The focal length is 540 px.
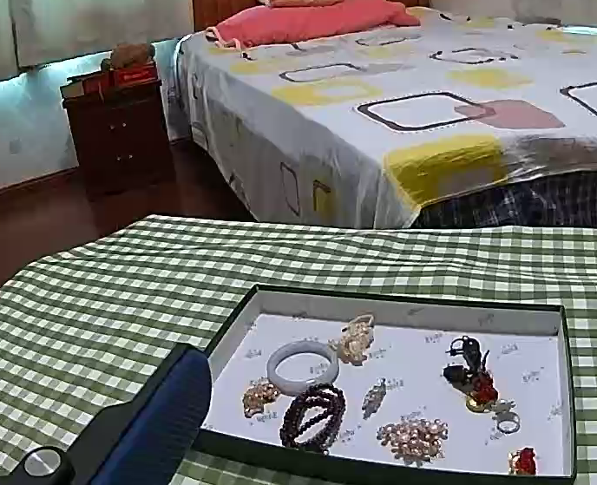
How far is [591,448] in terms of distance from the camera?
0.36m

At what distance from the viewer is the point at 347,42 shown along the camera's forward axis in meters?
1.98

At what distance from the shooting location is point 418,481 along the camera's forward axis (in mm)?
355

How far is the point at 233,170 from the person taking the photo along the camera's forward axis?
1700 mm

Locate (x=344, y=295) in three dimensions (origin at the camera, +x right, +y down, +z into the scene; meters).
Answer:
(0.047, 0.055, 0.559)

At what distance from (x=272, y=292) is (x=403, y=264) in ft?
0.57

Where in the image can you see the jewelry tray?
(560,389)

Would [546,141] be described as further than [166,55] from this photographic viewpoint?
No

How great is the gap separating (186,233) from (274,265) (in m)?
0.23

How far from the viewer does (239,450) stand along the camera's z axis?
40.9 cm

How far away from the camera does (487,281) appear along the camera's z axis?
0.58 metres

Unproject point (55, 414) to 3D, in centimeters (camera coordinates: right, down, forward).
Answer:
(-25.7, 17.5, 49.2)

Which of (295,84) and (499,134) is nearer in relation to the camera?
(499,134)

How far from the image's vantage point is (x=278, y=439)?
435 mm

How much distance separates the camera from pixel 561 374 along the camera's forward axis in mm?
429

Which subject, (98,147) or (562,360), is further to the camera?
(98,147)

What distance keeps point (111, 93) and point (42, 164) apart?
667 millimetres

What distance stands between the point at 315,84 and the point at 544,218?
65.3cm
